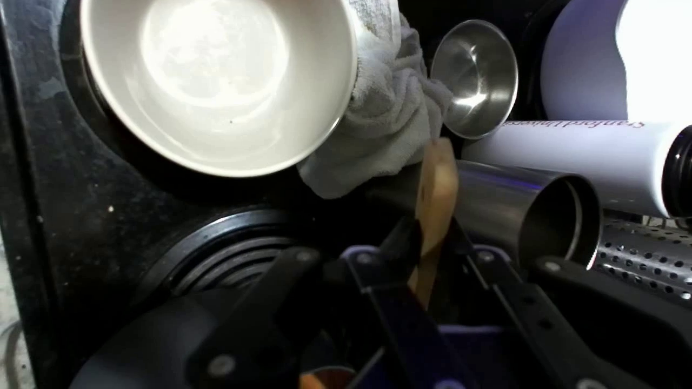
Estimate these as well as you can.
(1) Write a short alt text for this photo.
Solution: A black robot gripper holds a light wooden piece above a dark stovetop crowded with kitchen items.
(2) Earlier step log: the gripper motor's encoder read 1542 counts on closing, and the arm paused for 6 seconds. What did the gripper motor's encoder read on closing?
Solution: 1542 counts
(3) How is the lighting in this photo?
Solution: Uneven, with dark shadows and bright glare
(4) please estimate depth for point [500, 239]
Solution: I'd say 0.232 meters.
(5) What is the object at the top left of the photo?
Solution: It is a white bowl, seen from above.
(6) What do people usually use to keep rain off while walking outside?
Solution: An umbrella
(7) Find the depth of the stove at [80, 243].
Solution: Approximately 0.294 meters.
